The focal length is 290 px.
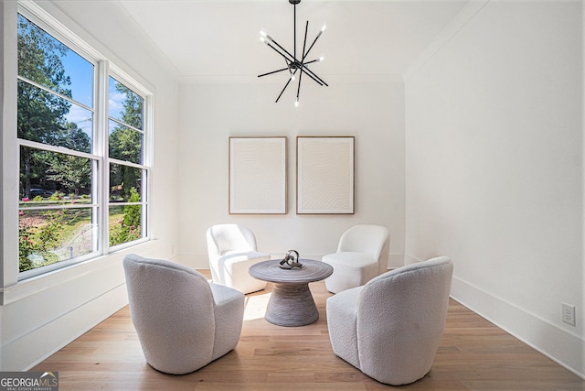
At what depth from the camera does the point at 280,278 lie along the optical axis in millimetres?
2488

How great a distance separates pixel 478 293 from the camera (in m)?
2.86

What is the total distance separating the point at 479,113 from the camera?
9.25 feet

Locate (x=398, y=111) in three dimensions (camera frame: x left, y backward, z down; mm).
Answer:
(-1687, -4633, -1344)

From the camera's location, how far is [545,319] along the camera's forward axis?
2.14 meters

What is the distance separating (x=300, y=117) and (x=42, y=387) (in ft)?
13.4

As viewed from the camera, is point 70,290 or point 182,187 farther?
point 182,187

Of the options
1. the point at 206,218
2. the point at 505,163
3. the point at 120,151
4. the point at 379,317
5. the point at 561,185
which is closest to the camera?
the point at 379,317

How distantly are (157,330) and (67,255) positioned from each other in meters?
1.23

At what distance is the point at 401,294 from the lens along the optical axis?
5.37 feet

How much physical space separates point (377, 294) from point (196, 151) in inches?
151

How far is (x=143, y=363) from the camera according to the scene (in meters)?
2.02

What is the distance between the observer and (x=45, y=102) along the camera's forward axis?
216 cm

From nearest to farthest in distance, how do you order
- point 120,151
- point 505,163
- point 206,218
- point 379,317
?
point 379,317, point 505,163, point 120,151, point 206,218

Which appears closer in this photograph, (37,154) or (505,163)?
(37,154)

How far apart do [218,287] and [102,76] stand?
231 cm

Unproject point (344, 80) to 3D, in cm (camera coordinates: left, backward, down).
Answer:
(-81, -457, -181)

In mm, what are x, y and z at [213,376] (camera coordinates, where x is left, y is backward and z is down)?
(507, -1860, 1161)

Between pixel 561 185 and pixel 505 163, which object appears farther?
pixel 505 163

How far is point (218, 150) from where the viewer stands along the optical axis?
4.67 meters

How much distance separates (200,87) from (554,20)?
14.0 ft

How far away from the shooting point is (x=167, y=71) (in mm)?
4227

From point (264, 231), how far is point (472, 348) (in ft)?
10.2
